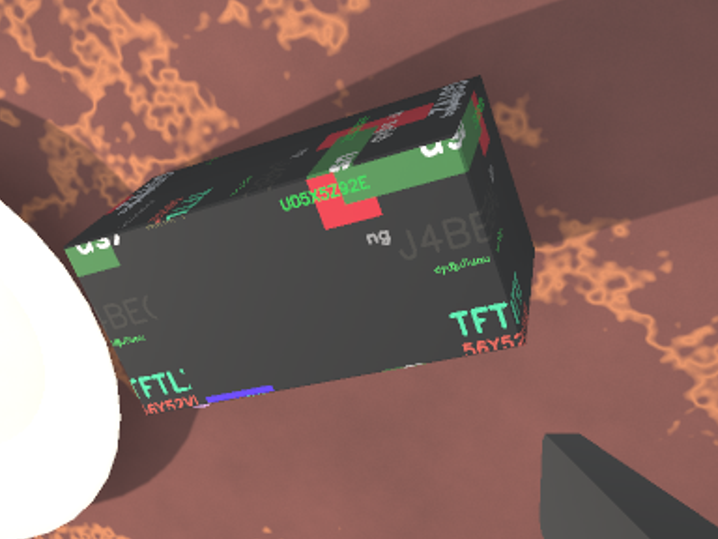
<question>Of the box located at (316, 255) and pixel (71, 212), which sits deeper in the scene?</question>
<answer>Pixel (71, 212)</answer>
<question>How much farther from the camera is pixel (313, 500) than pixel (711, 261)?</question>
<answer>About 3.4 inches</answer>
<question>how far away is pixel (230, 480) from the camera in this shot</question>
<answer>About 14.7 inches</answer>
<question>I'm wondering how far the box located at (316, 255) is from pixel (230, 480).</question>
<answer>About 6.8 inches</answer>
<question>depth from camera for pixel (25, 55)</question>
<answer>About 12.0 inches</answer>
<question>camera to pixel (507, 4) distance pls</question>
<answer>About 10.3 inches</answer>
